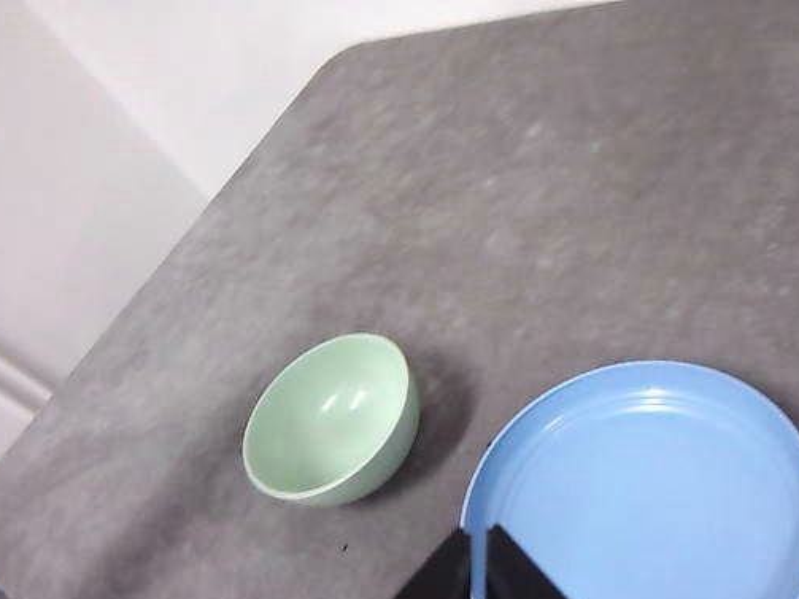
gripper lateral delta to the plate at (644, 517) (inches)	3.8 right
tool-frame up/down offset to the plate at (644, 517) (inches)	5.9 down
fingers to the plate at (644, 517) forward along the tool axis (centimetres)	24.9
